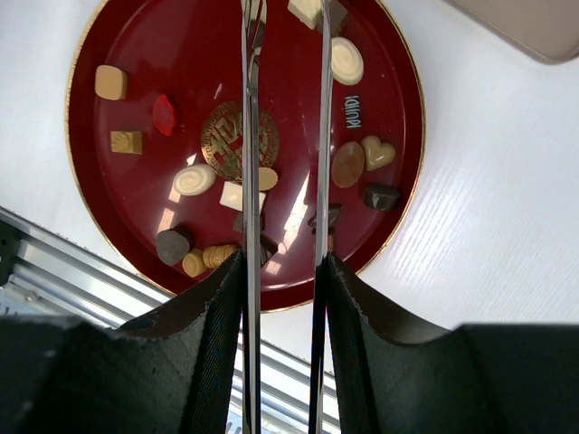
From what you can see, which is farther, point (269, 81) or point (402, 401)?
point (269, 81)

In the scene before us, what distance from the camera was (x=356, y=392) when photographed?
69 mm

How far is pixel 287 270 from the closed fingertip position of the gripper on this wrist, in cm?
18.0

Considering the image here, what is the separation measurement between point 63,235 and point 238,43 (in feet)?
0.847

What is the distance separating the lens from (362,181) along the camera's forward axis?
0.974 ft

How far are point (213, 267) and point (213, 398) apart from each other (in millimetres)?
250

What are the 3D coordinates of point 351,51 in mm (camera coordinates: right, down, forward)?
(46, -127, 270)

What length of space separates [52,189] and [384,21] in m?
0.340

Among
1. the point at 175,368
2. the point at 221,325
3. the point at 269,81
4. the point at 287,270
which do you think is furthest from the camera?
the point at 287,270

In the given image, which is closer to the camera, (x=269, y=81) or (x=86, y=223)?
(x=269, y=81)

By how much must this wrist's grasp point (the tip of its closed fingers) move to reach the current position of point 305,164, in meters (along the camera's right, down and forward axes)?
(0.015, -0.063, 0.154)

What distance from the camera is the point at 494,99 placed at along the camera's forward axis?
275mm

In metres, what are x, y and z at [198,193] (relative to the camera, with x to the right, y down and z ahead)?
(-0.082, -0.021, 0.314)

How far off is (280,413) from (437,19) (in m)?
0.388

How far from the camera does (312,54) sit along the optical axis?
28.5 cm

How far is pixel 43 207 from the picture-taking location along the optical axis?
355mm

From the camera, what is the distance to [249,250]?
5.25 inches

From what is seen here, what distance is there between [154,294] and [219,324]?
0.303 m

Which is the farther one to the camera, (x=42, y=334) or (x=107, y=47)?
(x=107, y=47)

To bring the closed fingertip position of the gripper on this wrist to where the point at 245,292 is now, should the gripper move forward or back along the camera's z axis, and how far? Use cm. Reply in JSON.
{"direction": "back", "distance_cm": 2.0}

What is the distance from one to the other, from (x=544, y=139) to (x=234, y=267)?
0.278 metres

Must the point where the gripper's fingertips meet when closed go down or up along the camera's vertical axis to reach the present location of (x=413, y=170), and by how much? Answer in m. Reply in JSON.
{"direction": "up", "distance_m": 0.054}

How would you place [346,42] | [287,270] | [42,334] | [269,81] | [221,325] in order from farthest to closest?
[287,270], [269,81], [346,42], [221,325], [42,334]

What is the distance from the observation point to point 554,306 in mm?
301

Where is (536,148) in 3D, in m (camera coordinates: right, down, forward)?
(0.194, -0.054, 0.278)

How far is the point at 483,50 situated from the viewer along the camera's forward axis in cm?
26.9

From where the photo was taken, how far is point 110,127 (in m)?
0.322
